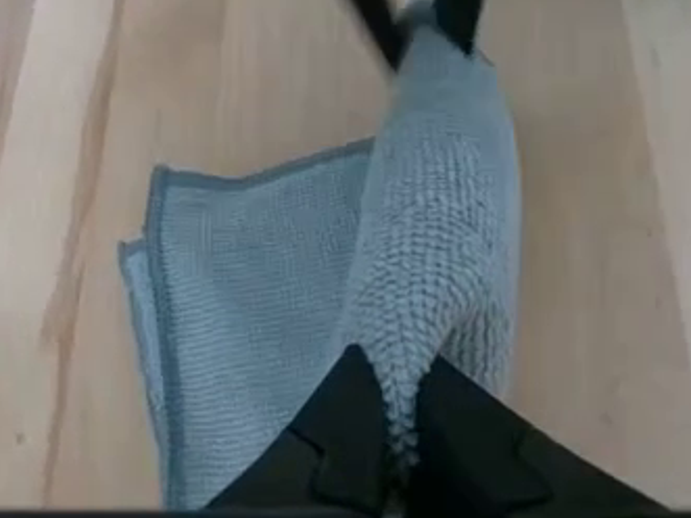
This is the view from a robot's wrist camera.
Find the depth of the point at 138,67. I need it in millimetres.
263 mm

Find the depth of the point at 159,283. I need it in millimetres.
217 mm

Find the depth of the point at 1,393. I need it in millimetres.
224 mm

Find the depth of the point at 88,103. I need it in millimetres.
262 mm

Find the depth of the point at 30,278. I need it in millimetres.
239 mm

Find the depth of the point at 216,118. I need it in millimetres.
244 mm

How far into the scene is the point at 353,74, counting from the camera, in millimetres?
237 mm

